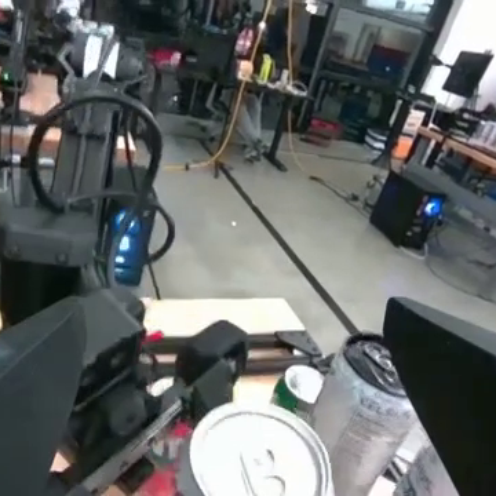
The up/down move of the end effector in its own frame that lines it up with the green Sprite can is 26.2 centimeters down.
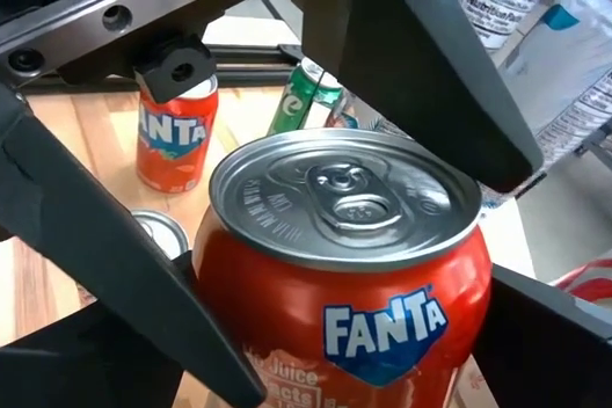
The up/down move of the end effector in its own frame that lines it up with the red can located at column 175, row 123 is 0.9 centimeters up.
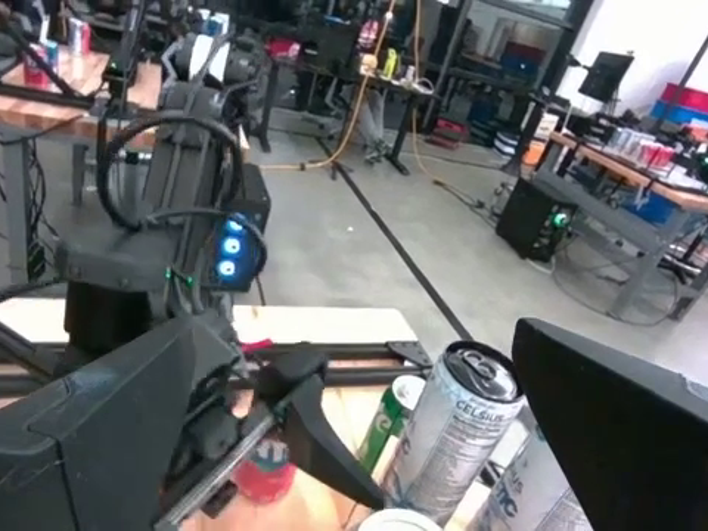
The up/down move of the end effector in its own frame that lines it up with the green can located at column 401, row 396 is 26.5 centimeters down.
